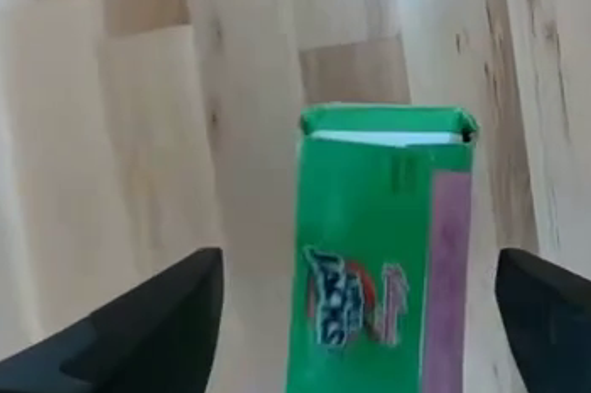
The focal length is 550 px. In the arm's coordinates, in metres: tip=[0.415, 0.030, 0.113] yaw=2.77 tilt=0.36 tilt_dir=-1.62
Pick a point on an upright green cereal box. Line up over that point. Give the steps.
Upright green cereal box: at (379, 282)
Spot straight below the gripper: (368, 275)
Offset right in the image ~ 0.002 m
Offset up in the image ~ -0.002 m
Image right, in the arm's axes = (cos(yaw), sin(yaw)) = (cos(2.77), sin(2.77)) = (-0.932, 0.363)
Image up, in the arm's axes = (-sin(yaw), cos(yaw)) = (-0.363, -0.932)
Move = offset right * image right + offset up * image up = 0.002 * (-0.932, 0.363) + (-0.002) * (-0.363, -0.932) = (-0.001, 0.003) m
Goal = tip + move = (0.415, 0.030) + (-0.001, 0.003) = (0.414, 0.033) m
Distance to move = sqrt((-0.001)**2 + 0.003**2) = 0.003 m
Already lined up (within 0.02 m)? 0.003 < 0.02, so yes
